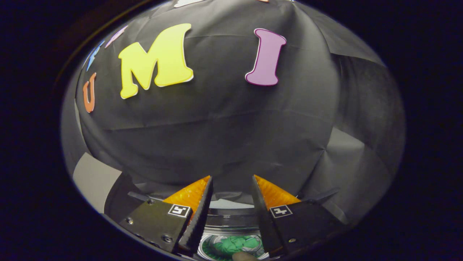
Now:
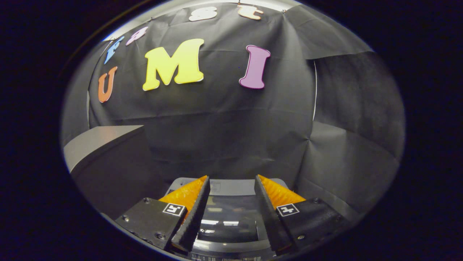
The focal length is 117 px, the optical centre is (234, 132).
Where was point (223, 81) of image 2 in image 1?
[223, 76]
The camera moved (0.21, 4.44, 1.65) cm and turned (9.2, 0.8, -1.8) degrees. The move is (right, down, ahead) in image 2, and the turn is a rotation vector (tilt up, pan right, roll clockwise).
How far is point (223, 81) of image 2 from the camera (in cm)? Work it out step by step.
Match in image 1: (223, 76)
Lens distortion: too large to triangulate
Depth by eye ≈ 37.5 cm
